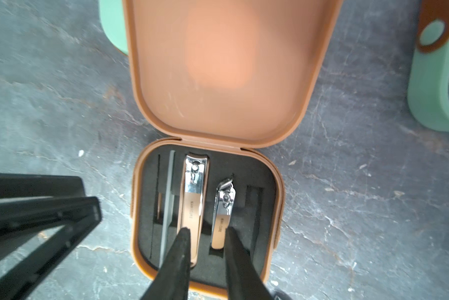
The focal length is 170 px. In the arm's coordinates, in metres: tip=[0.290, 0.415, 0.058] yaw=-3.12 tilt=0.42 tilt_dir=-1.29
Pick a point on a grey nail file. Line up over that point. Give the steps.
Grey nail file: at (169, 198)
Going straight down, the gripper lands at: (214, 215)
Error right in the picture ≈ -0.034 m
Error up in the picture ≈ 0.011 m
Picture right, in the arm's axes = (cos(yaw), sin(yaw)) = (cos(-3.12), sin(-3.12)) = (-1.000, -0.022)
Picture up, in the arm's axes = (-sin(yaw), cos(yaw)) = (0.022, -1.000)
Move = error right * picture right + error up * picture up = -0.034 * (-1.000, -0.022) + 0.011 * (0.022, -1.000) = (0.034, -0.010) m
New position = tip + move = (0.290, 0.415) + (0.034, -0.010) = (0.324, 0.405) m
Distance to move = sqrt(0.034^2 + (-0.010)^2) = 0.035 m
Already lined up (within 0.02 m)? 0.035 >= 0.02, so no
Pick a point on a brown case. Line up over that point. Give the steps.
Brown case: at (226, 59)
Going straight down, the gripper lands at: (214, 215)
Error right in the picture ≈ 0.008 m
Error up in the picture ≈ 0.098 m
Picture right, in the arm's axes = (cos(yaw), sin(yaw)) = (cos(-3.12), sin(-3.12)) = (-1.000, -0.022)
Picture up, in the arm's axes = (-sin(yaw), cos(yaw)) = (0.022, -1.000)
Move = error right * picture right + error up * picture up = 0.008 * (-1.000, -0.022) + 0.098 * (0.022, -1.000) = (-0.006, -0.098) m
New position = tip + move = (0.290, 0.415) + (-0.006, -0.098) = (0.284, 0.317) m
Distance to move = sqrt((-0.006)^2 + (-0.098)^2) = 0.098 m
Already lined up (within 0.02 m)? 0.098 >= 0.02, so no
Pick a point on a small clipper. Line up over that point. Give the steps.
Small clipper: at (226, 192)
Going straight down, the gripper lands at: (214, 215)
Error right in the picture ≈ 0.009 m
Error up in the picture ≈ 0.017 m
Picture right, in the arm's axes = (cos(yaw), sin(yaw)) = (cos(-3.12), sin(-3.12)) = (-1.000, -0.022)
Picture up, in the arm's axes = (-sin(yaw), cos(yaw)) = (0.022, -1.000)
Move = error right * picture right + error up * picture up = 0.009 * (-1.000, -0.022) + 0.017 * (0.022, -1.000) = (-0.009, -0.017) m
New position = tip + move = (0.290, 0.415) + (-0.009, -0.017) = (0.281, 0.398) m
Distance to move = sqrt((-0.009)^2 + (-0.017)^2) = 0.019 m
Already lined up (within 0.02 m)? 0.019 < 0.02, so yes
